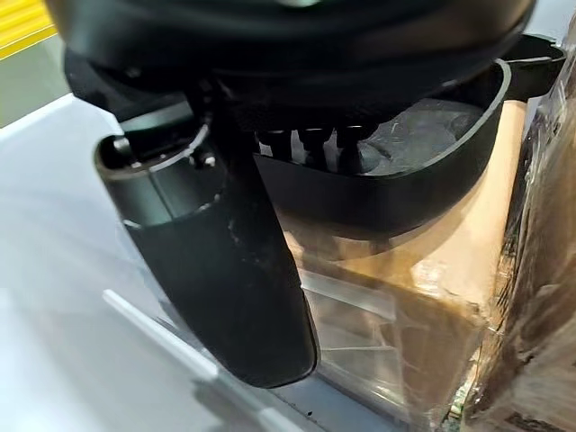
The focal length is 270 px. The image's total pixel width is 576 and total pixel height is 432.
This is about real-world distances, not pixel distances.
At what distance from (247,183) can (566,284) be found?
127 mm

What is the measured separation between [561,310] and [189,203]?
0.135 m

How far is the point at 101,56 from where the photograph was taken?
0.046m

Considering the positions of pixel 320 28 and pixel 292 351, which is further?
pixel 292 351

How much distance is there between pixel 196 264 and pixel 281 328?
1.21 inches

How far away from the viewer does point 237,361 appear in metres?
0.073

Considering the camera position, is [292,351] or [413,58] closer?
[413,58]

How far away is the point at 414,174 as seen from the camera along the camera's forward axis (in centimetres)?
10.3

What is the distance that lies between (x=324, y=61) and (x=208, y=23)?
19 mm

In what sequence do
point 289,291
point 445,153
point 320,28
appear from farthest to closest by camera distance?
point 445,153 → point 289,291 → point 320,28

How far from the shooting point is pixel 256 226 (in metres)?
0.060

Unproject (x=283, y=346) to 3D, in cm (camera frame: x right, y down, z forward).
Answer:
(-0.1, 3.5, 7.6)

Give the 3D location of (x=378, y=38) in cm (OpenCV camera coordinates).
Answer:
(1.4, -2.9, 4.3)

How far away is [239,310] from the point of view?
6.5cm

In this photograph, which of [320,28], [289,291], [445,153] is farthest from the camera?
[445,153]

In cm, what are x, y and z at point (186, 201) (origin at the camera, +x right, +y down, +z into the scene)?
(-1.9, -0.4, 5.1)

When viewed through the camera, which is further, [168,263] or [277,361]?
[277,361]

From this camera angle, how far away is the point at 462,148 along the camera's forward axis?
106 millimetres

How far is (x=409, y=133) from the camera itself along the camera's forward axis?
0.168 m

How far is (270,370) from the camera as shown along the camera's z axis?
0.077 metres

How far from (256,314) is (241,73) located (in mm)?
53

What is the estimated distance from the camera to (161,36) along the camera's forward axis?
4.2cm
